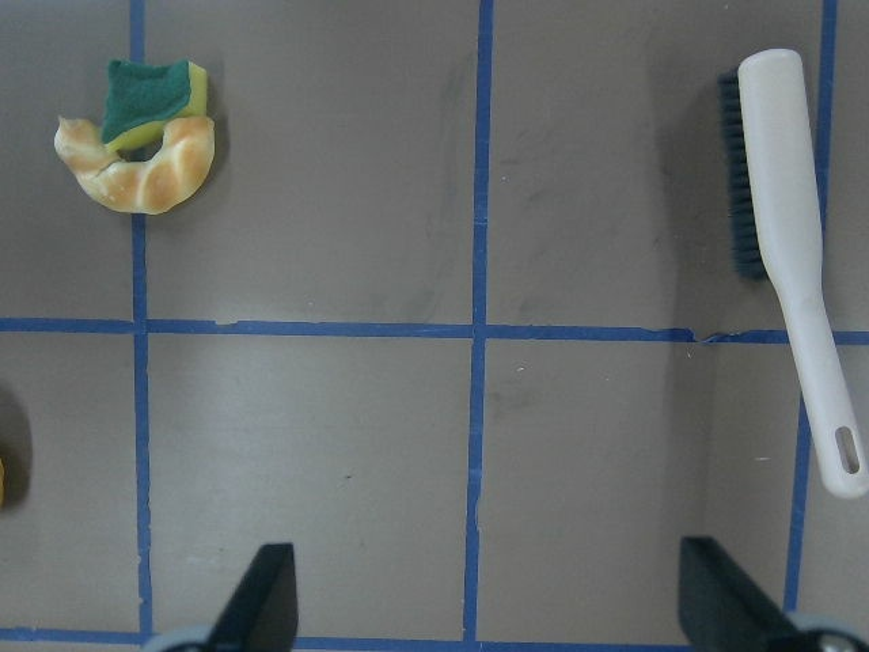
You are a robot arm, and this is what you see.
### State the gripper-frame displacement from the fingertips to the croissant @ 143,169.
Left: 209 mm, then up: 138 mm, then forward: 272 mm.

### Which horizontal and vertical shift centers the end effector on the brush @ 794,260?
Right: 211 mm, then up: 78 mm.

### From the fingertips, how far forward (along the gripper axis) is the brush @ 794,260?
239 mm.

